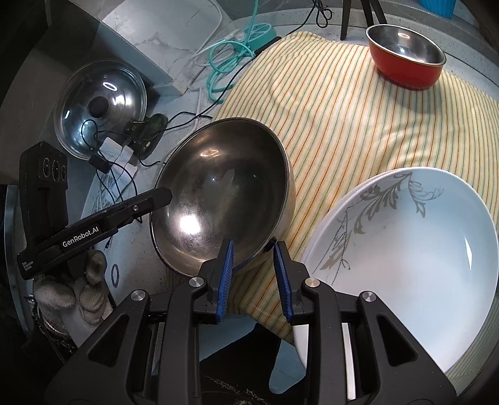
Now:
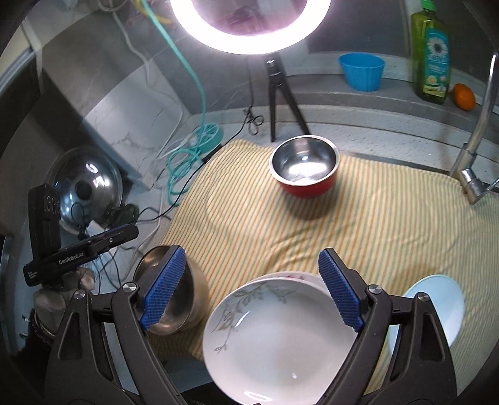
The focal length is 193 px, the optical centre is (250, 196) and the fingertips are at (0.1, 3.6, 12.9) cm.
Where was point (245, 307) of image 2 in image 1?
[369, 223]
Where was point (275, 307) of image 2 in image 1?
[413, 223]
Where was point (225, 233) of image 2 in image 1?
[307, 118]
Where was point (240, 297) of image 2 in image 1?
[368, 200]
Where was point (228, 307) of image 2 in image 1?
[346, 221]
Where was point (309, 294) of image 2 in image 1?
[457, 200]
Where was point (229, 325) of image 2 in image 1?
[338, 258]
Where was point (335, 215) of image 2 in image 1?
[445, 114]
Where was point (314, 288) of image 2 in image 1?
[467, 189]
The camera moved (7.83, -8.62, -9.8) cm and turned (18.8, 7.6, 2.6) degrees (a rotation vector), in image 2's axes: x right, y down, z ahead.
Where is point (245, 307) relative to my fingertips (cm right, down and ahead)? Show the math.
Match in image 1: (369, 223)
Lens distortion: too large to triangulate
Depth by eye ≈ 21.6 cm
Right of the camera ≈ -0.6 cm
Down from the camera ≈ 14.0 cm
Offset = (right, down, depth) - fingertips = (-0.6, 14.0, 21.6) - (0.1, 3.6, 12.9) = (-0.7, 10.4, 8.7) cm
Is that point where the fingertips would close? no
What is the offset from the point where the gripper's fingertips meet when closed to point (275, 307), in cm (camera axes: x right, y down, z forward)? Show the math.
Match in image 1: (413, 223)
Lens distortion: too large to triangulate
Depth by eye ≈ 21.0 cm
Right of the camera ≈ 3.1 cm
Down from the camera ≈ 13.8 cm
Offset = (right, down, depth) - fingertips = (3.1, 13.8, 21.0) - (0.1, 3.6, 12.9) = (3.0, 10.2, 8.1) cm
Is that point where the fingertips would close? no
